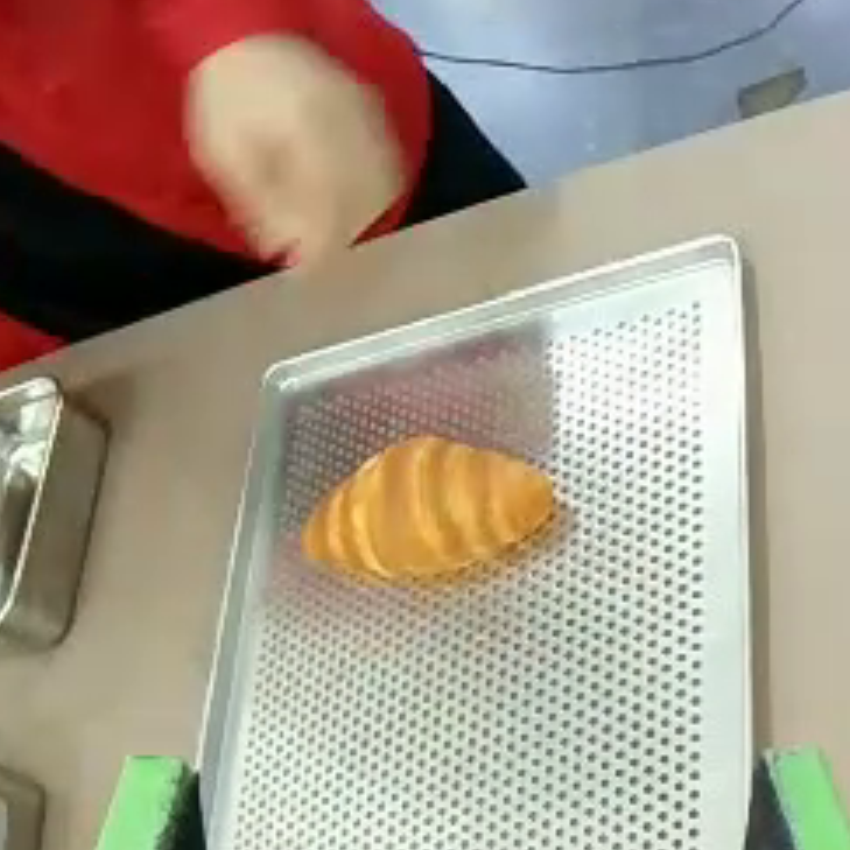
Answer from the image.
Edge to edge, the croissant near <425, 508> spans 7 cm.
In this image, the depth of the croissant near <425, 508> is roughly 60 cm.
